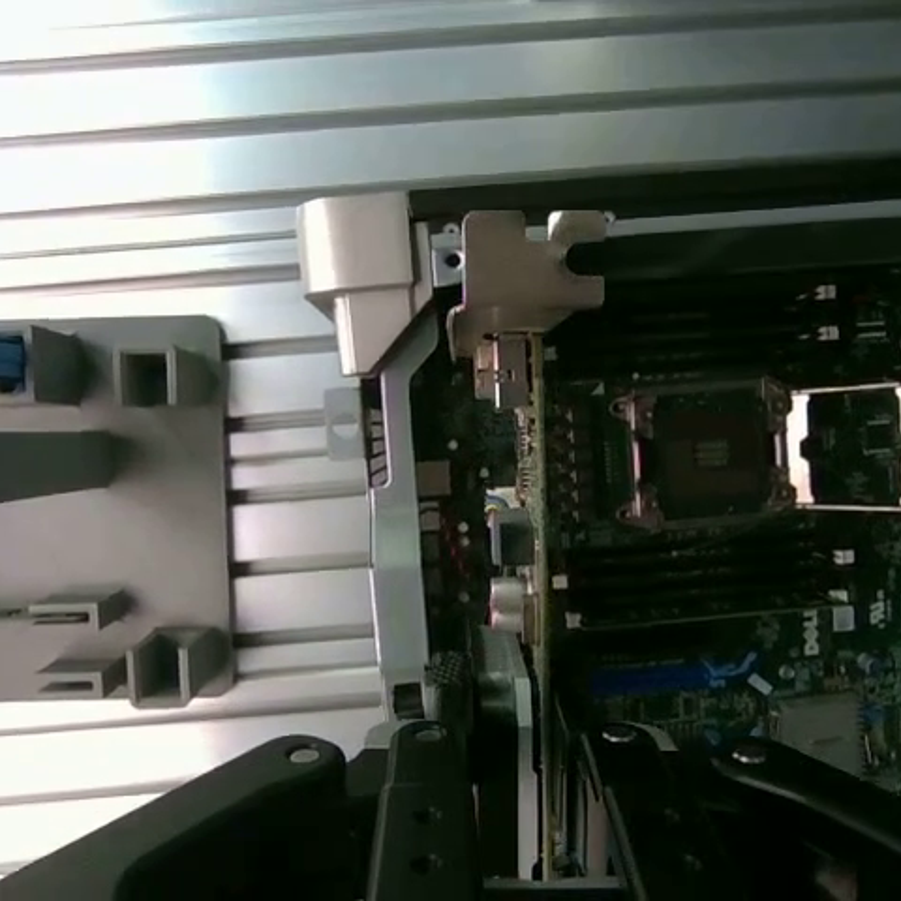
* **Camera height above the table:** 0.404 m.
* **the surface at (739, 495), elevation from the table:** 0.018 m.
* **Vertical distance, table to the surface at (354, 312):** 0.165 m.
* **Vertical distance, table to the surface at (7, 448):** 0.107 m.
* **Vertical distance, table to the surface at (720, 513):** 0.018 m.
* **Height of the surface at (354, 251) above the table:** 0.168 m.
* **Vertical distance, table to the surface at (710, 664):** 0.020 m.
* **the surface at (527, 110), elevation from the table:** 0.000 m.
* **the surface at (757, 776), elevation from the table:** 0.310 m.
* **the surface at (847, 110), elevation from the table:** 0.000 m.
